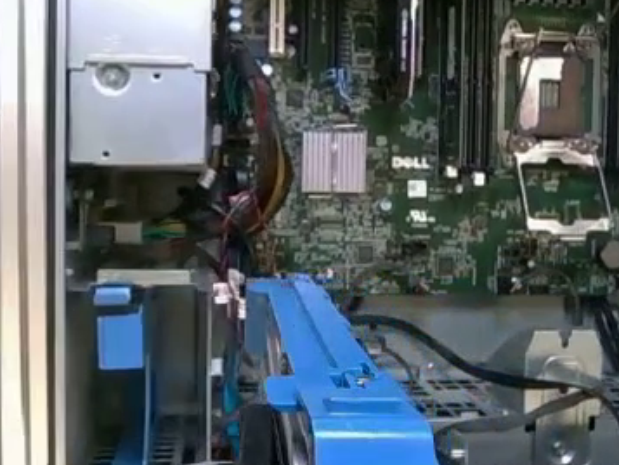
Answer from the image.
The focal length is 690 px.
Operator: the depth at the surface at (16, 61)? Roughly is fine. Use a full sentence.
Robot: The distance from the camera to the surface at (16, 61) is 469 millimeters.
Operator: How much farther from the viewer is the surface at (479, 167) than the disk at (345, 405)? Roughly is fine. Use a full sentence.
Robot: Relative to the disk at (345, 405), the surface at (479, 167) is further back by 368 millimeters.
Operator: What distance is the surface at (488, 39) from the camera at? Roughly is fine. Use a full sentence.
Robot: From the lens, the surface at (488, 39) is about 487 millimeters away.
Operator: Determine whether the surface at (106, 417) or the surface at (519, 59) is closer to the camera. Use a full sentence.
Robot: Looking at the surface at (106, 417) and the surface at (519, 59), the camera sits closer to the surface at (106, 417).
Operator: Please tell me the depth of the surface at (241, 111) as seen from the camera. Roughly is fine. Use a full sentence.
Robot: Seen from the camera, the surface at (241, 111) lies at a depth of 445 millimeters.
Operator: Give me the range from the camera to the surface at (590, 387). Roughly is fine. Use a full sentence.
Robot: Measured from the camera, the surface at (590, 387) is 421 millimeters away.
